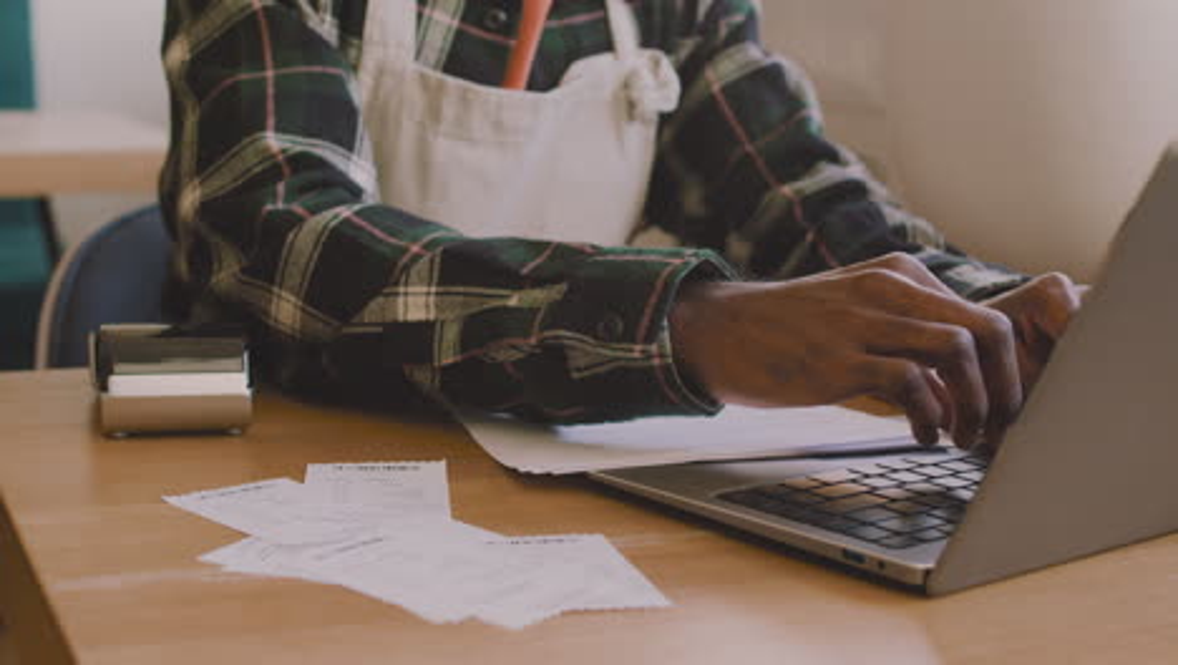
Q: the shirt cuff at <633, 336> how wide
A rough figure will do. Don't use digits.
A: eleven centimetres
